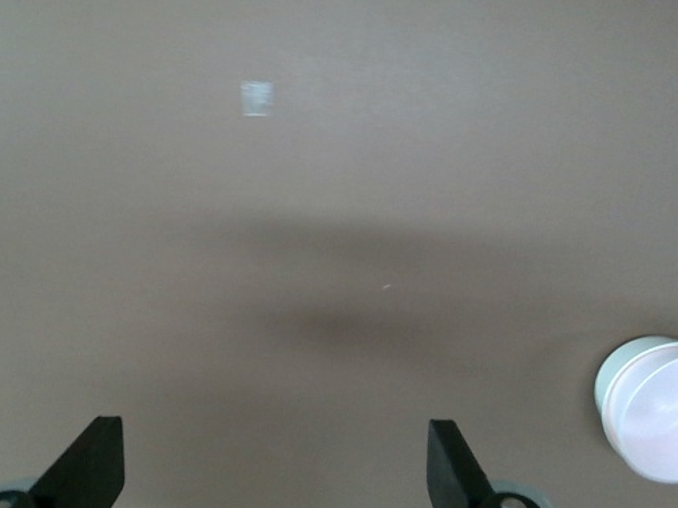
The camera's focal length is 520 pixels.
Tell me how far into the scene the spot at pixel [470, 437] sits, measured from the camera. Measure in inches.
approx. 20.5 in

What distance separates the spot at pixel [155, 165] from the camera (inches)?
approx. 18.7 in

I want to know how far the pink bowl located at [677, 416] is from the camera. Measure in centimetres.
approx. 49.3 cm

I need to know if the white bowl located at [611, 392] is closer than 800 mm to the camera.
yep

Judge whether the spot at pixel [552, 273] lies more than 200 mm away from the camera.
yep

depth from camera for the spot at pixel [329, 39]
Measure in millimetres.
approx. 444 mm

